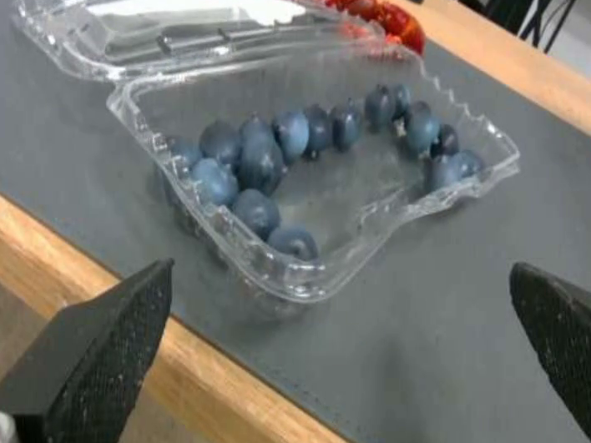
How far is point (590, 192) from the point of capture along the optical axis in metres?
0.32

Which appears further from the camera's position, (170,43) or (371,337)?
(170,43)

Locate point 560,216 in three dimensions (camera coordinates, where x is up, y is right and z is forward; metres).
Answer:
(0.002, 0.182, 0.271)

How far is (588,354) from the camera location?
8.4cm

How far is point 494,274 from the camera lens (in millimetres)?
203

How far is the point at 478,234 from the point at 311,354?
131mm

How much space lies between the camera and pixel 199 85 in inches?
7.22

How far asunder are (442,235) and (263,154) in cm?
10.4

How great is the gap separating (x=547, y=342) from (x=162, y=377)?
11.2cm

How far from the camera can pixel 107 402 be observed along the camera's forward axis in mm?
83

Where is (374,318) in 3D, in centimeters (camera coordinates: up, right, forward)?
(-2.9, 3.1, 15.8)

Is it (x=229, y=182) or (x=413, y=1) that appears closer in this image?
(x=229, y=182)

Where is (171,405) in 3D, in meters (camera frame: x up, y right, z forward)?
(-0.046, -0.041, 0.133)

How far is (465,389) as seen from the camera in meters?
0.15

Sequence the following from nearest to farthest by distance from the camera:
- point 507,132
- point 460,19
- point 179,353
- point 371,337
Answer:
point 179,353
point 371,337
point 507,132
point 460,19

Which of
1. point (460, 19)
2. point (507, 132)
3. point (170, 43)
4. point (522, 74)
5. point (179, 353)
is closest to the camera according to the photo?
point (179, 353)

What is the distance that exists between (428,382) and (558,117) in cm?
38.7

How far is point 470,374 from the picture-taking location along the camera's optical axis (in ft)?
0.51

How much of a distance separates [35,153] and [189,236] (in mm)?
63

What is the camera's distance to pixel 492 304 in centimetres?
18.7

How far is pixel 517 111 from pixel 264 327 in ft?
1.14

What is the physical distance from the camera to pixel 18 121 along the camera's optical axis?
16.5cm
